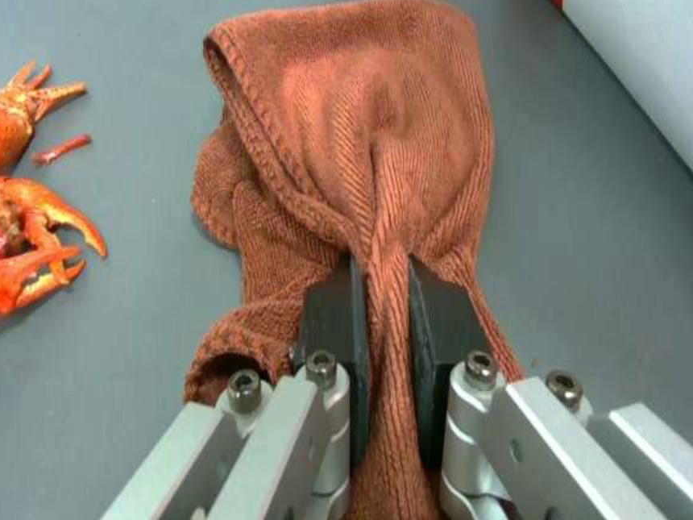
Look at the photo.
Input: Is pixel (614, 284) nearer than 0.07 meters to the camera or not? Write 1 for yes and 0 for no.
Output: 0
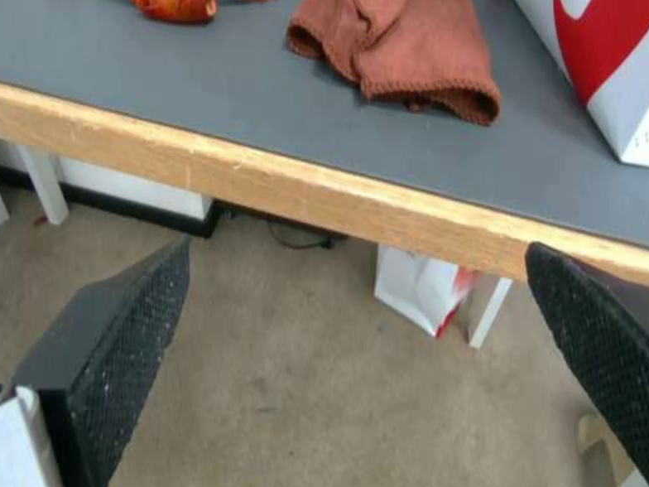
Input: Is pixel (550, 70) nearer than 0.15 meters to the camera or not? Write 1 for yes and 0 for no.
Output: 0
